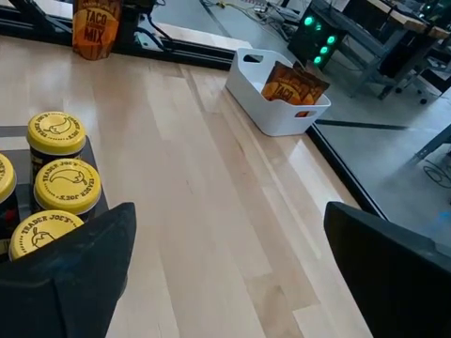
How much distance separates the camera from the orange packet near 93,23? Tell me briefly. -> The z-distance from the camera to the orange packet near 93,23 is 534 mm.
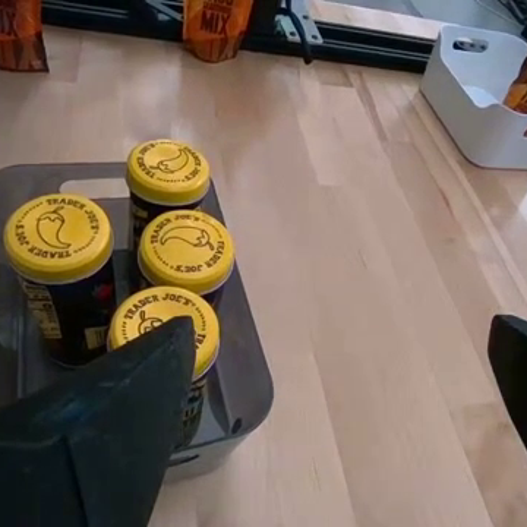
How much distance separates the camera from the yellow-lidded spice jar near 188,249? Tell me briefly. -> The z-distance from the camera to the yellow-lidded spice jar near 188,249 is 249 mm.
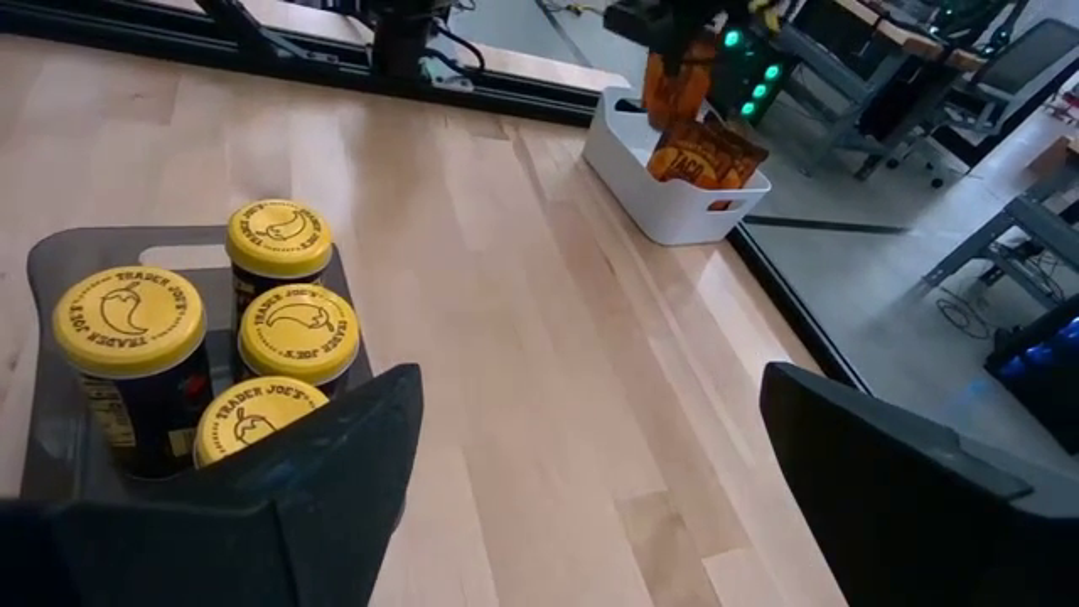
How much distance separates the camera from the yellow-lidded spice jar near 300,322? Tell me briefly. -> The z-distance from the camera to the yellow-lidded spice jar near 300,322 is 242 mm.
